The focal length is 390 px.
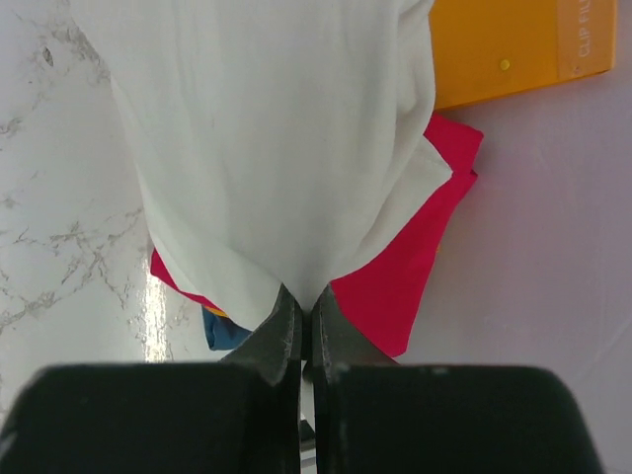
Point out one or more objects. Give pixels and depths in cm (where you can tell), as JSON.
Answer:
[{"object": "blue shirt", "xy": [222, 334], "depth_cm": 35.9}, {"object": "white shirt", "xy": [276, 148]}, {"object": "red shirt", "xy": [400, 267], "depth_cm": 34.7}]

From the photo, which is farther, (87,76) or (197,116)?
(87,76)

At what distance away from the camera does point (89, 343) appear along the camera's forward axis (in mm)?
337

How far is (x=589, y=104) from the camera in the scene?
27.5 centimetres

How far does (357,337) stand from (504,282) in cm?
29.9

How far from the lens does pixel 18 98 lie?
0.977 feet

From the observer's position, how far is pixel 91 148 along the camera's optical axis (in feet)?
1.06

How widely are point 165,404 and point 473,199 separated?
14.95 inches

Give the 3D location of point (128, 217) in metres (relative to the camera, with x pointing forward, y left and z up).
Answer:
(0.341, 0.164, 0.018)

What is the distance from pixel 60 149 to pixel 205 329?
0.20 meters

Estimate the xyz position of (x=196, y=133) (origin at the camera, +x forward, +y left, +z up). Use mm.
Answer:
(143, 44, 39)

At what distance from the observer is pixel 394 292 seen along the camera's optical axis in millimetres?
347

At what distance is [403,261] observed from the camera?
1.137 ft

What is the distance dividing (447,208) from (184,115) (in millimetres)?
268

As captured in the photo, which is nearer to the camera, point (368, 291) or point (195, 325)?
point (368, 291)

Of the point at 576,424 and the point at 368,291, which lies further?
the point at 368,291

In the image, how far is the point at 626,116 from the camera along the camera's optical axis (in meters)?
0.26

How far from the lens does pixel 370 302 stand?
34.1cm
